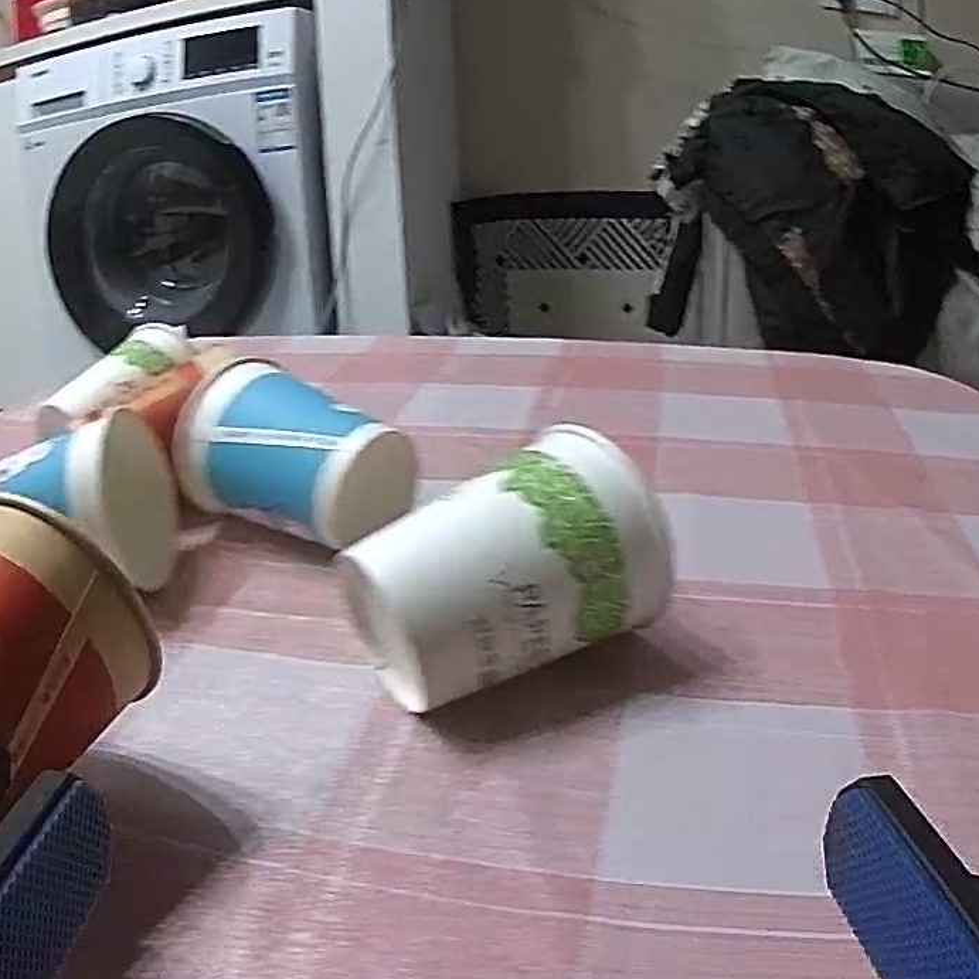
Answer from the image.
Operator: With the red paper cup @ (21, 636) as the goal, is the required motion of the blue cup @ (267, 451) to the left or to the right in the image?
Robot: Left.
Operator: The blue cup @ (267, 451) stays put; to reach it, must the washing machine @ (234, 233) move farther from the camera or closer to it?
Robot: Closer.
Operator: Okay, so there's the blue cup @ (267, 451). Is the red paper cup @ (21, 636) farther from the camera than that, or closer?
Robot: Closer.
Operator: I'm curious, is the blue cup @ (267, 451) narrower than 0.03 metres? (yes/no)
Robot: No.
